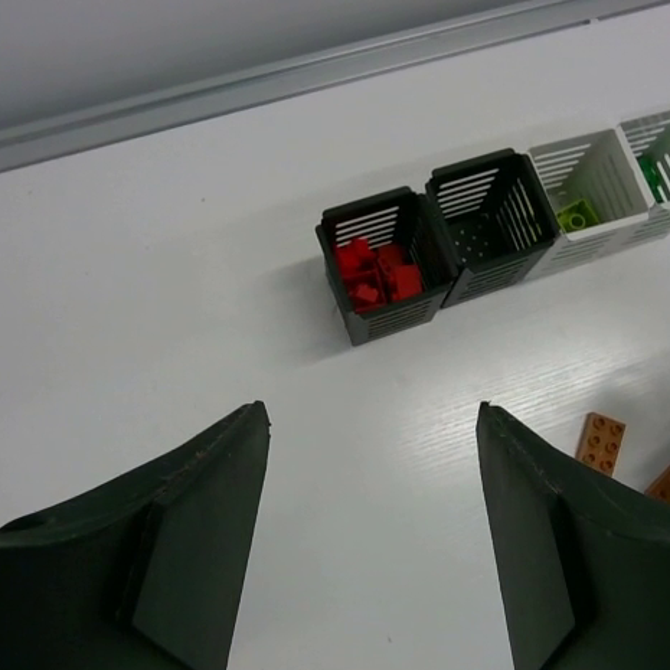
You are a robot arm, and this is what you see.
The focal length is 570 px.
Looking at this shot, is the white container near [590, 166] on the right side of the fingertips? yes
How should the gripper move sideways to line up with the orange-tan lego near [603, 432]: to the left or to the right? right
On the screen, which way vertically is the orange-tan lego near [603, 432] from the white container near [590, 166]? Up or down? down
